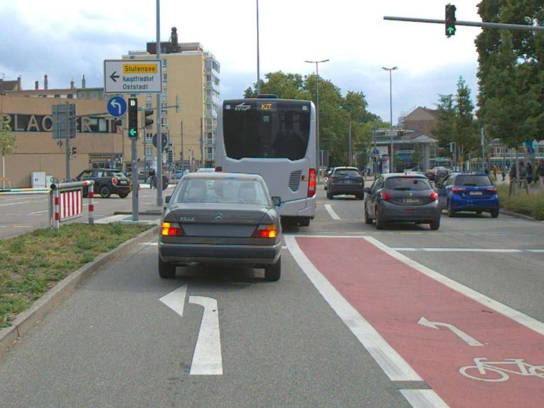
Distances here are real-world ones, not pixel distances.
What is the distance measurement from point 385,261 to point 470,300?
4252 mm

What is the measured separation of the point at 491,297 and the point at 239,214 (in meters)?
3.21

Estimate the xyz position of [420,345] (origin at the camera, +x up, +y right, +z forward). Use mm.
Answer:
(-1186, 1302, 7534)

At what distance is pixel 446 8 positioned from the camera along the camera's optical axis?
23561mm

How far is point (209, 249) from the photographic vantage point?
34.2 feet

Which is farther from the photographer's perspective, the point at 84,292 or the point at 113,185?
the point at 113,185

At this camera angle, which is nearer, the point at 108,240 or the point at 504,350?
the point at 504,350

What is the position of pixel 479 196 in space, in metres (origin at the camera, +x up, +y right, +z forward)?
(0.26, 6.97, 28.64)

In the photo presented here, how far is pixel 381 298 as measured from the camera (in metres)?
10.3

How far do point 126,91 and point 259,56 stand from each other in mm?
29626

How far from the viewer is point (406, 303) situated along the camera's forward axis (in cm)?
986

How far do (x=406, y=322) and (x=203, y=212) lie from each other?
2990mm

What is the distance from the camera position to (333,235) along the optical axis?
19.9m

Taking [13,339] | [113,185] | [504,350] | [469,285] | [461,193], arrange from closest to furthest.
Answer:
[13,339]
[504,350]
[469,285]
[461,193]
[113,185]

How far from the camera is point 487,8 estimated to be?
62605 mm

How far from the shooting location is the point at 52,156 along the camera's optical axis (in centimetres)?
7242

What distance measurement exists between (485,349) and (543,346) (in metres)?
0.53

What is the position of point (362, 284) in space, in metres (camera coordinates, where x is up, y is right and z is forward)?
(-1.02, 1.21, 11.43)

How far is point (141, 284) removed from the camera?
10992 mm

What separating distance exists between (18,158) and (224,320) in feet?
215

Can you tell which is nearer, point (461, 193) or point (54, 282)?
point (54, 282)

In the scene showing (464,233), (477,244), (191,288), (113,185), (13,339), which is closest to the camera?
(13,339)

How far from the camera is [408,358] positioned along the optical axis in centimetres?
700
